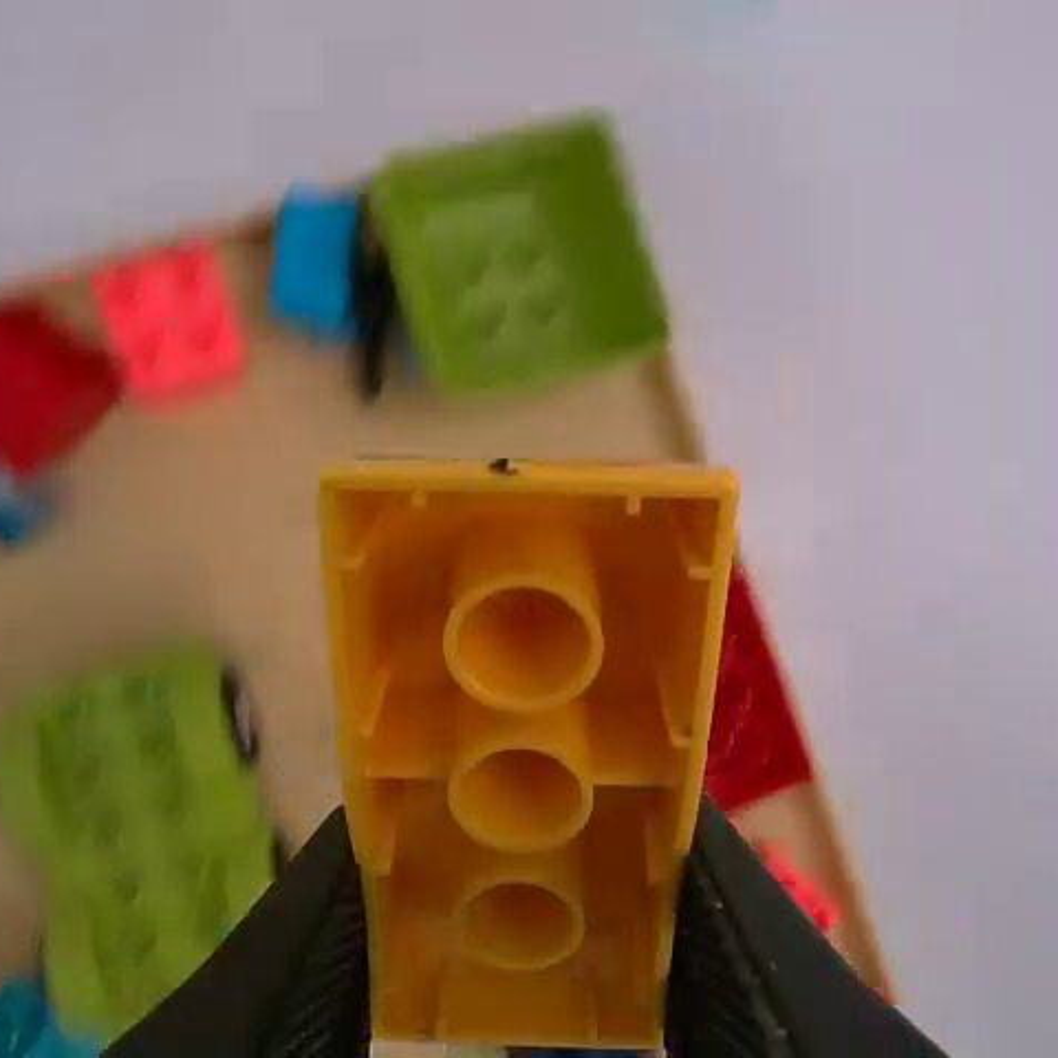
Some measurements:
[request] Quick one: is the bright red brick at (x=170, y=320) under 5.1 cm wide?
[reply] Yep.
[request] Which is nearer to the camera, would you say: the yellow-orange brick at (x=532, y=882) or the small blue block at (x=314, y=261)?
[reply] yellow-orange brick
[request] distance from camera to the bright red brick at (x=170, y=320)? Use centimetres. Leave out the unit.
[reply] 22.6
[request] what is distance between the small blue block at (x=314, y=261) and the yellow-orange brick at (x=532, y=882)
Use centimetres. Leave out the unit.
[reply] 18.2
